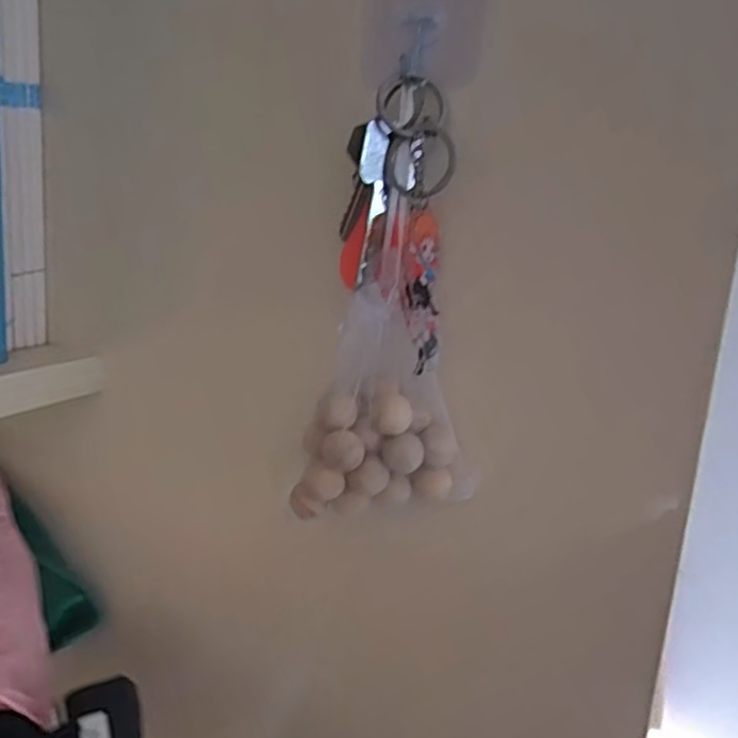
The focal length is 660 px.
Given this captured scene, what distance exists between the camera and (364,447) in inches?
11.01

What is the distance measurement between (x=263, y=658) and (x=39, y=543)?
10.41 inches

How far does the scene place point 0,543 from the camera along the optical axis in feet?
1.283

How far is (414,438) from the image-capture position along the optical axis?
0.285 m

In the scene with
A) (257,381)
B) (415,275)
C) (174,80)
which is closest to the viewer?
(415,275)

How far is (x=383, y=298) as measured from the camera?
0.916 ft

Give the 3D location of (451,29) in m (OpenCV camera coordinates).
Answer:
(0.034, -0.140, 0.272)

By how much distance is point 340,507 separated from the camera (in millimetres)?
294

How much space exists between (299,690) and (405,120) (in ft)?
1.720

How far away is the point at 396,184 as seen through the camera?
279 mm

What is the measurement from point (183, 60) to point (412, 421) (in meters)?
0.362

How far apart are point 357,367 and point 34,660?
0.254m

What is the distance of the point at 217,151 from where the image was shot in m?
0.513

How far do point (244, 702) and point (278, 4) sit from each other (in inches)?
22.98

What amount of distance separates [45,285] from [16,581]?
176 mm

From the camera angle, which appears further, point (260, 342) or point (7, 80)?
point (260, 342)

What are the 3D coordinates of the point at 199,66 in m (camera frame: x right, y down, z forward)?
(-0.128, -0.228, 0.492)

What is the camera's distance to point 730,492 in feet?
3.201

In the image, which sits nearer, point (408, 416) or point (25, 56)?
point (408, 416)

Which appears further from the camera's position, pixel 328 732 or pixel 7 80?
pixel 328 732

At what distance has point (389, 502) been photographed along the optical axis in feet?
0.965

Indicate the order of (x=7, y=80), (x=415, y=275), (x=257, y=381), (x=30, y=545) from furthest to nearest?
(x=257, y=381) → (x=30, y=545) → (x=7, y=80) → (x=415, y=275)

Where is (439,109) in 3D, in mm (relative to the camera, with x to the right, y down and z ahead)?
(29, -108, 275)
